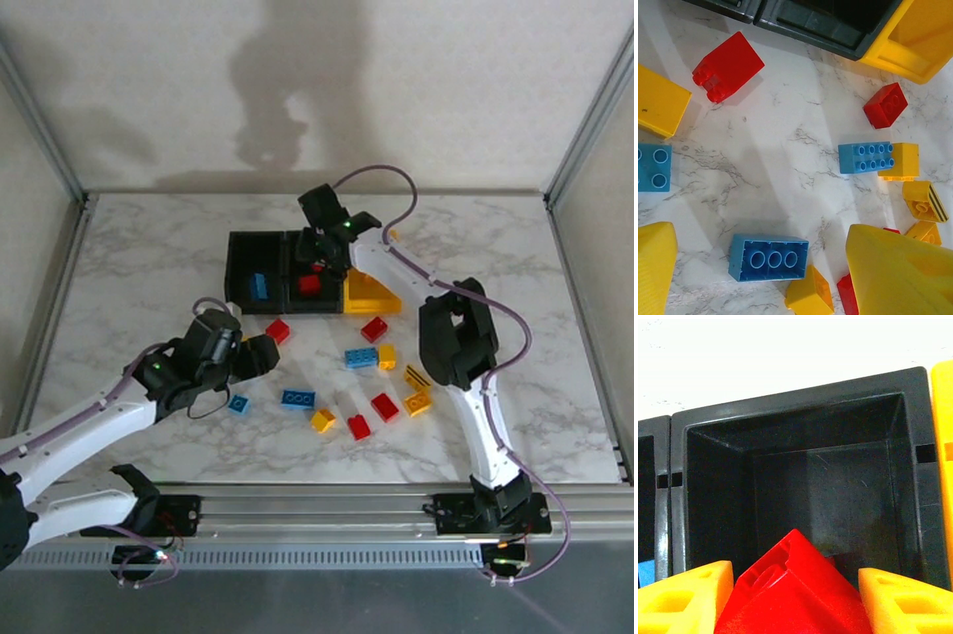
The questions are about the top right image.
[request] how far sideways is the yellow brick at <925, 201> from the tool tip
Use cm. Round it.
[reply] 19 cm to the right
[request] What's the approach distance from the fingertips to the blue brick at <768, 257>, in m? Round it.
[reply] 0.07 m
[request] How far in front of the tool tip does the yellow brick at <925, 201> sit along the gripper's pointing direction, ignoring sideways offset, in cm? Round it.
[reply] 17 cm
